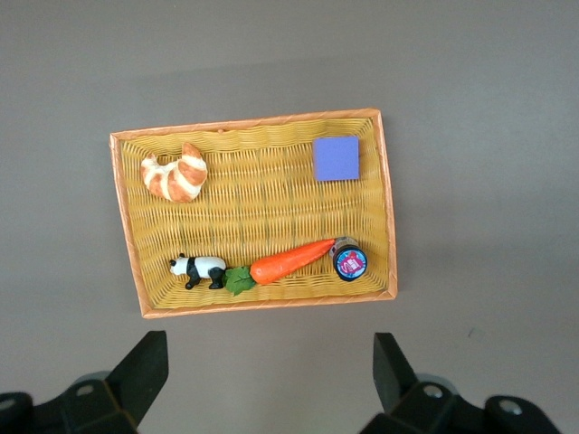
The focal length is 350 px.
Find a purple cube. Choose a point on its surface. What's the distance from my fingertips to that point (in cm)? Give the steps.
Where the fingertips would meet: at (270, 353), depth ≈ 16.4 cm
Purple cube: at (336, 158), depth ≈ 50.0 cm
Ahead = object depth - fingertip depth = 50.0 - 16.4 = 33.6 cm
Right of the fingertips ≈ 7.4 cm
Down from the fingertips ≈ -15.1 cm
Straight-line distance = √(ahead² + right² + down²) = √(33.6² + 7.4² + (-15.1)²) = 37.6 cm
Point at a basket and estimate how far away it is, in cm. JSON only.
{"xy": [262, 205], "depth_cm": 57.2}
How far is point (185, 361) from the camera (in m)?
0.612
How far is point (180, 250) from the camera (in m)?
0.582
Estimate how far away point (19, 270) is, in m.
0.593
